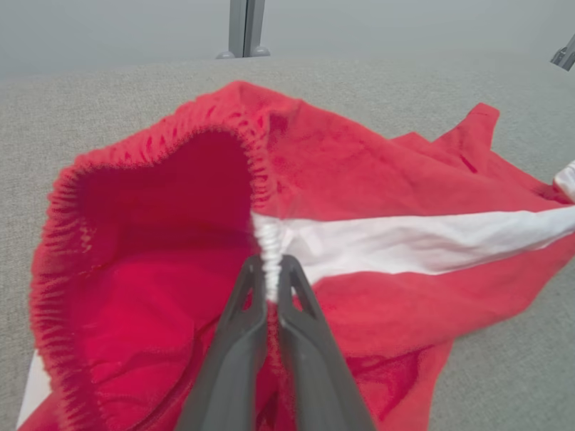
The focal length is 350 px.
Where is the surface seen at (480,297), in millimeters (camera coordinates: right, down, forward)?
(90, 38, 161)

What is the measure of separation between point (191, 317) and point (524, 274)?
0.16 metres

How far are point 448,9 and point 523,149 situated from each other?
64.0cm

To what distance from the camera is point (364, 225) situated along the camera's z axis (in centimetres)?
14.0

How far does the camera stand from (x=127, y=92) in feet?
0.95

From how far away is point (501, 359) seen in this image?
177 millimetres

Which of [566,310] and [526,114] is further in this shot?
[526,114]

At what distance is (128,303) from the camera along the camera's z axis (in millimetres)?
124

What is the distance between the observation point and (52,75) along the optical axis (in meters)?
0.30

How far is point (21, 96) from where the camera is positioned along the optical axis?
0.888 feet

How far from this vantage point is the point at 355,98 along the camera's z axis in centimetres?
33.1

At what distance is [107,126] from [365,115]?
0.21m

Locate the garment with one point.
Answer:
(394, 182)

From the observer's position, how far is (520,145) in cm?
32.0

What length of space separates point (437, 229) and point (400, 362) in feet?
0.19

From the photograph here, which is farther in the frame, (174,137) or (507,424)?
(507,424)

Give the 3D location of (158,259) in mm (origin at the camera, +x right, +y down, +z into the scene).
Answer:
(-48, 16, 129)

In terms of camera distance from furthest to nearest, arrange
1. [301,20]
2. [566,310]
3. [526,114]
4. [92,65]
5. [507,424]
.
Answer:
[301,20], [92,65], [526,114], [566,310], [507,424]
